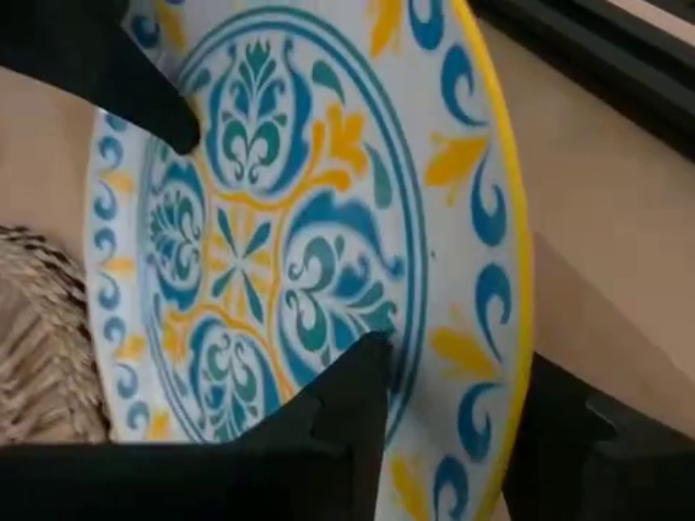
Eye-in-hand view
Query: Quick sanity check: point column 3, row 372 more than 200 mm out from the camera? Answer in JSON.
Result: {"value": true}
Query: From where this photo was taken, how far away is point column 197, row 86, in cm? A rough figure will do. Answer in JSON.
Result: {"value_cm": 16}
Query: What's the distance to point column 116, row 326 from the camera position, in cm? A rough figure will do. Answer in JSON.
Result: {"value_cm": 19}
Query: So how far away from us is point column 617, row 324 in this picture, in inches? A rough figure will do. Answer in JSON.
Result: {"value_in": 6}
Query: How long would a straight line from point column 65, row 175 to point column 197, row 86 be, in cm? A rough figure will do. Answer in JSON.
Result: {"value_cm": 26}
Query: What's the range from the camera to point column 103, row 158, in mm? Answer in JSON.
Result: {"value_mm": 191}
